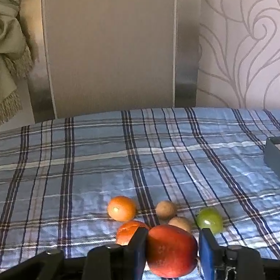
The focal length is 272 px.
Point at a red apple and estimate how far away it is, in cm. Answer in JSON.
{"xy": [171, 250], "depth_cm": 13.5}
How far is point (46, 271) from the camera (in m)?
0.08
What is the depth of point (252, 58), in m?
0.67
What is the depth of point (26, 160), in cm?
42.2
